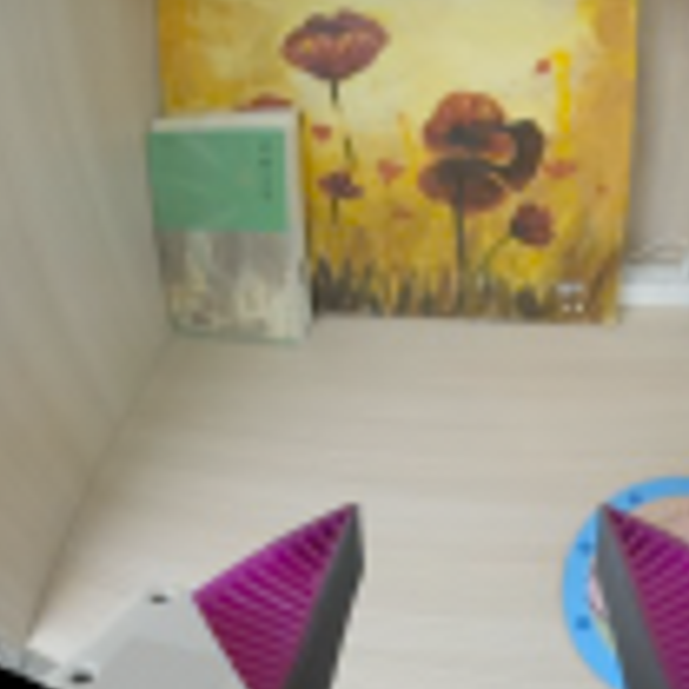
Which one is farther, camera-wise: the surface at [486, 162] or the surface at [645, 553]?
surface at [486, 162]

Which one is farther, camera-wise: the surface at [579, 354] or the surface at [129, 645]?
surface at [579, 354]

What is the distance between the camera and the surface at [427, 380]? Report lengths in inches.
22.5

